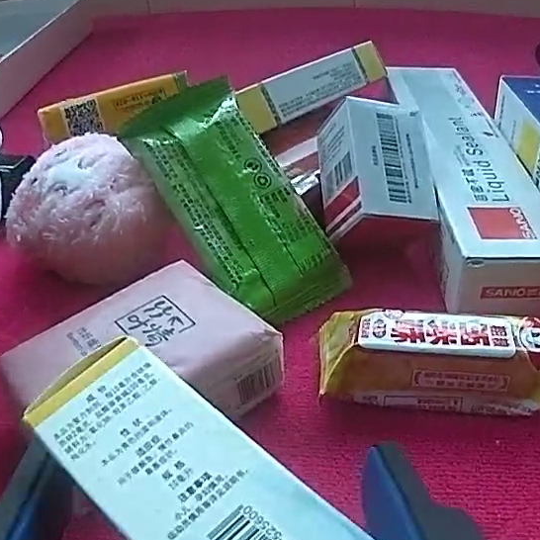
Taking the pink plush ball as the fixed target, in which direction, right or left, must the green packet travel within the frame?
left
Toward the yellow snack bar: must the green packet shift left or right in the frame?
right
